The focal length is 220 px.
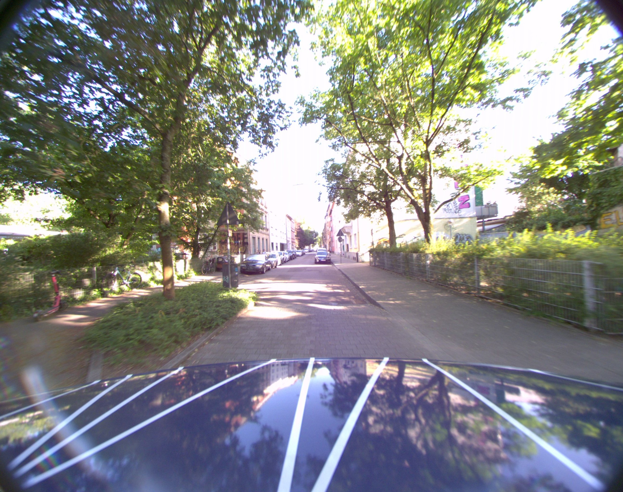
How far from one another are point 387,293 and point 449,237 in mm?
16906

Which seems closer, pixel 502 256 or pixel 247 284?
pixel 502 256

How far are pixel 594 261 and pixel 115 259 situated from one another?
14471 millimetres

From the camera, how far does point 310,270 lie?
58.8 feet

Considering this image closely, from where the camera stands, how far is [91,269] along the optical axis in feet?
28.4

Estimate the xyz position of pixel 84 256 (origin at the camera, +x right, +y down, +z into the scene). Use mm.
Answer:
(-9398, 340, 9009)

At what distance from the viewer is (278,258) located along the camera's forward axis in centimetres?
2181

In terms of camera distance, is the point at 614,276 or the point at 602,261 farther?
the point at 602,261

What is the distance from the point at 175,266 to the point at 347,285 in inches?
405

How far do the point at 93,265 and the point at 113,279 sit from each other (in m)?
1.95

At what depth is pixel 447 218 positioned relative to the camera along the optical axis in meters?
21.0

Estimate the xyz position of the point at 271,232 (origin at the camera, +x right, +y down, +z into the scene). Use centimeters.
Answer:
(-702, -268, 3675)

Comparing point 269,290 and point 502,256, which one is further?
point 269,290

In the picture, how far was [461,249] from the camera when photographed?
7.00 meters

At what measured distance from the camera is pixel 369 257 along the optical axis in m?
17.3

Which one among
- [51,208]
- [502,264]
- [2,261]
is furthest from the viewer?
[51,208]

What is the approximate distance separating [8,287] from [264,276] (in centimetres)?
1055

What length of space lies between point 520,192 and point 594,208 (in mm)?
9924

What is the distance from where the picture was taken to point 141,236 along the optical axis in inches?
479

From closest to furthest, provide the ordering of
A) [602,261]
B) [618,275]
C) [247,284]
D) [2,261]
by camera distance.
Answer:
[618,275] → [602,261] → [2,261] → [247,284]

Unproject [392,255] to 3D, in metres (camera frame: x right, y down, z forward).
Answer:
(4.37, 0.41, 12.04)

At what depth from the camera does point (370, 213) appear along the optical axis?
17348 mm

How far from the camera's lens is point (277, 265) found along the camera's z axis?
2114 centimetres
